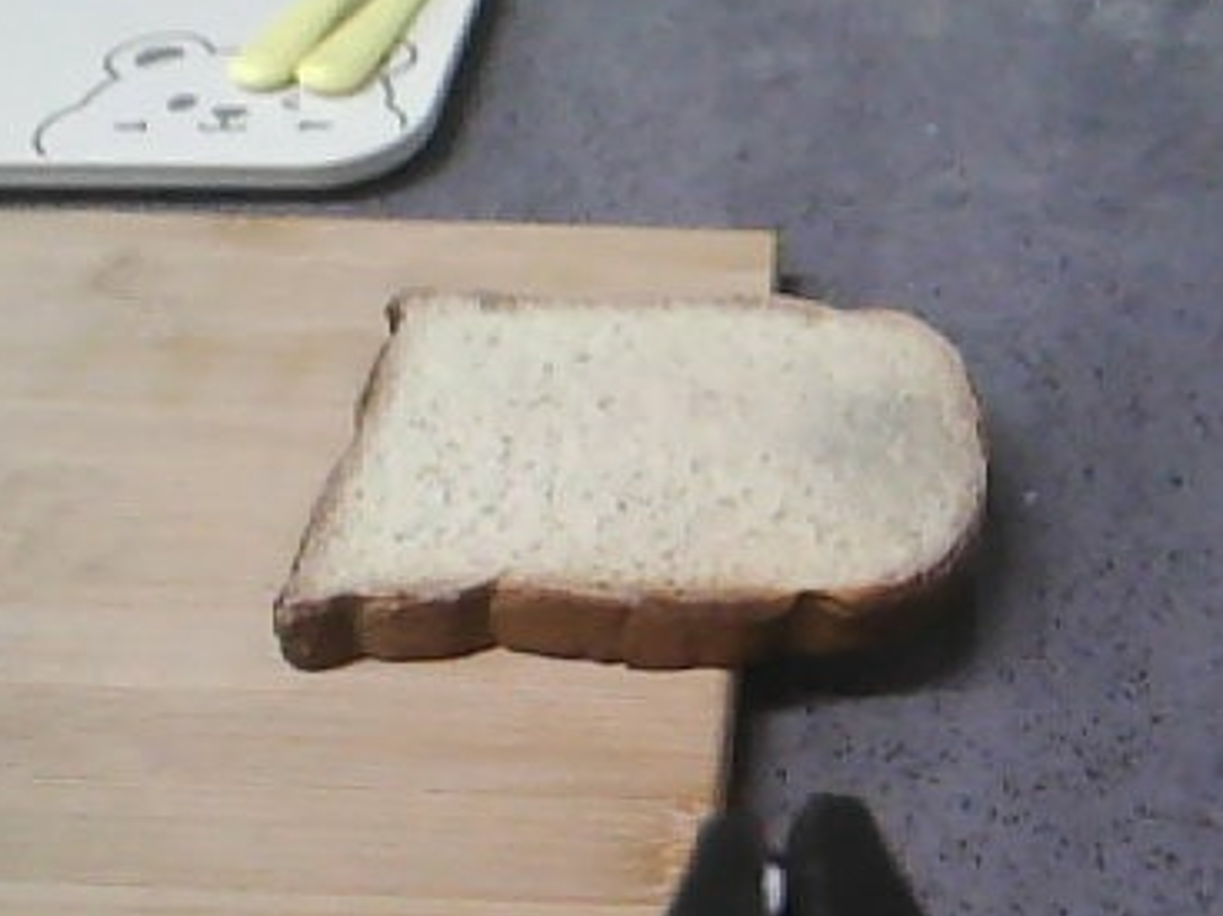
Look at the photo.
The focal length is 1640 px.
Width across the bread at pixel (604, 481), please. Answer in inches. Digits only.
5.3
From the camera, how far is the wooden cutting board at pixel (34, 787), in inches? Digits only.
11.8
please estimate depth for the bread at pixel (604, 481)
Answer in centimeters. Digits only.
33.9
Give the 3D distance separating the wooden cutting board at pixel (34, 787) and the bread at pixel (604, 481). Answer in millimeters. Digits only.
120
